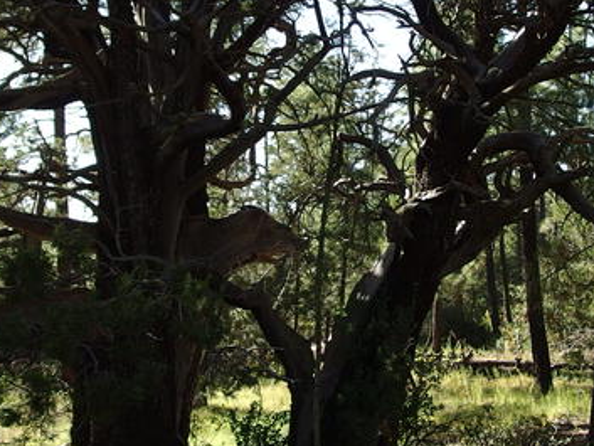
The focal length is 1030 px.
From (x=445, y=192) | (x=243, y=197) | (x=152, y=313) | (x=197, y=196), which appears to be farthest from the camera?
(x=243, y=197)

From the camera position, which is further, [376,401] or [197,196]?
[197,196]

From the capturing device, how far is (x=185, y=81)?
1074 centimetres

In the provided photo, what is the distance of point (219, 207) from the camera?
55.8ft

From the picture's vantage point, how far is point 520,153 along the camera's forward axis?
37.1ft

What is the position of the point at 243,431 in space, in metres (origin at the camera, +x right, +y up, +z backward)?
(-0.60, -2.34, -11.76)

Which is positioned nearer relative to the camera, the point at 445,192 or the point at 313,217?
the point at 445,192

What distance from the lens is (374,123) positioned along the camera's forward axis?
9619 millimetres

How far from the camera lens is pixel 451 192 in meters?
10.4

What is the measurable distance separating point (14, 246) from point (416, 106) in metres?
4.84

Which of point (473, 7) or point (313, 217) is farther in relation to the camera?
point (313, 217)

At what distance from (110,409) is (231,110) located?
3142 millimetres

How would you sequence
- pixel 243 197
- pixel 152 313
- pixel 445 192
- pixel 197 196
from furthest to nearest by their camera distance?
1. pixel 243 197
2. pixel 197 196
3. pixel 445 192
4. pixel 152 313

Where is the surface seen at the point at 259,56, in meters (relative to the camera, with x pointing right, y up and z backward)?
(-0.43, 1.93, -11.85)

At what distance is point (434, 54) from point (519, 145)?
1957 millimetres

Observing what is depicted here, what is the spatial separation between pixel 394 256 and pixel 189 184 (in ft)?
7.58

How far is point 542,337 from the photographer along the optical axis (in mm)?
17855

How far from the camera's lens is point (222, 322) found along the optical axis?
9185 mm

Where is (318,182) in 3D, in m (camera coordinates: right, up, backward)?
(0.27, 0.51, -12.75)

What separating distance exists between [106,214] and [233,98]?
81.2 inches

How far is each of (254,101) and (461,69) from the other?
223 centimetres

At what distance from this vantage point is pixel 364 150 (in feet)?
41.6

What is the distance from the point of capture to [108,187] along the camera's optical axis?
11.0 m
